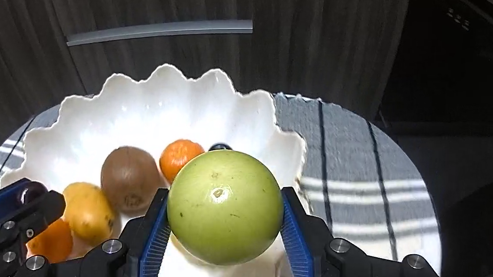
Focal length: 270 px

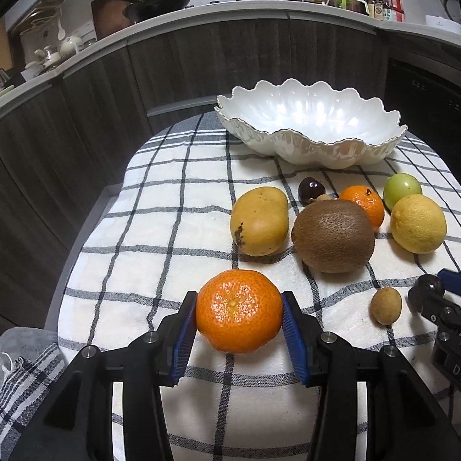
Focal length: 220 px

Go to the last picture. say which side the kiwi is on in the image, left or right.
right

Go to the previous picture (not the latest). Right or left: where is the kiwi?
left

